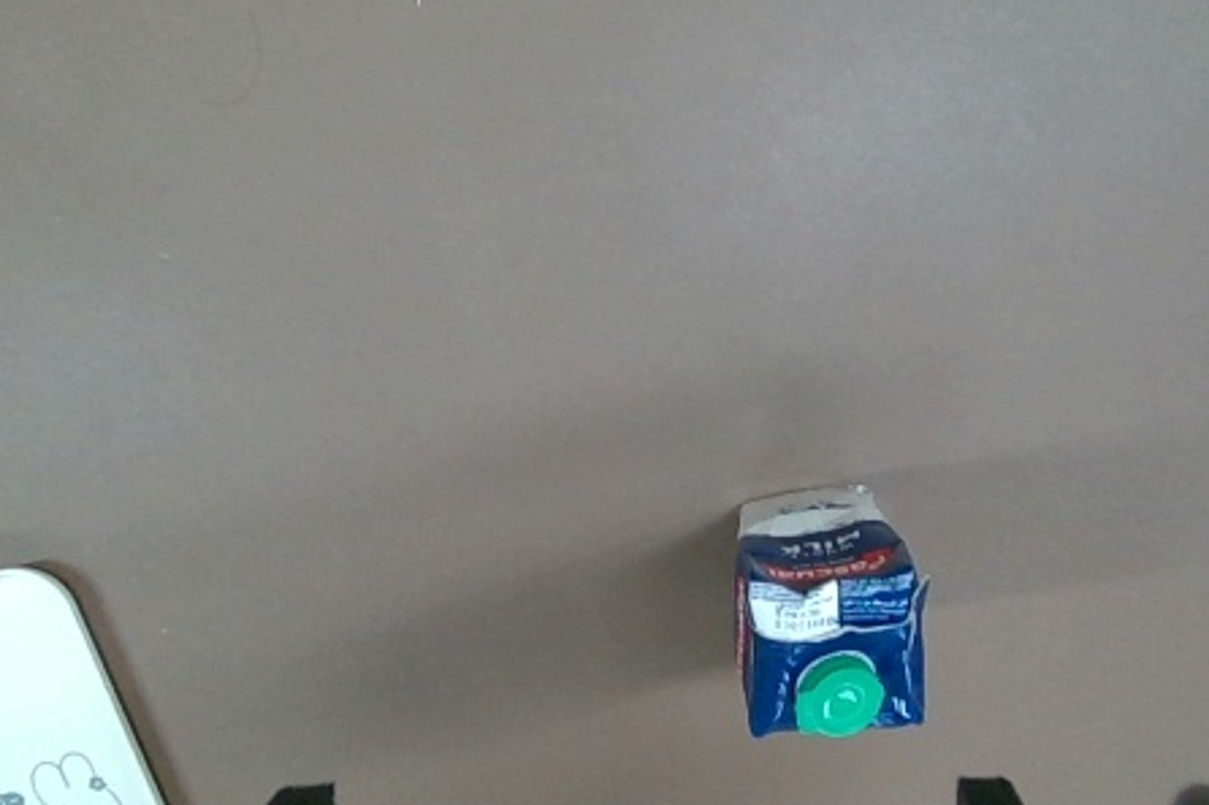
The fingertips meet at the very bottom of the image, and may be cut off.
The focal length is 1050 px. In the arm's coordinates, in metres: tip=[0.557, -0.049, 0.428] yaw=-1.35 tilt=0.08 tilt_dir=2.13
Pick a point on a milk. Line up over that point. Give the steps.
Milk: at (825, 641)
Spot straight below the gripper: (747, 413)
Offset right in the picture ~ 0.036 m
Offset up in the picture ~ -0.058 m
Picture right, in the arm's axes = (cos(yaw), sin(yaw)) = (cos(-1.35), sin(-1.35)) = (0.219, -0.976)
Picture up, in the arm's axes = (-sin(yaw), cos(yaw)) = (0.976, 0.219)
Move = offset right * picture right + offset up * picture up = 0.036 * (0.219, -0.976) + (-0.058) * (0.976, 0.219) = (-0.049, -0.048) m
Goal = tip + move = (0.557, -0.049) + (-0.049, -0.048) = (0.508, -0.097) m
Distance to move = sqrt((-0.049)**2 + (-0.048)**2) = 0.069 m
Lined up before moving (within 0.02 m)? 0.069 >= 0.02, so no
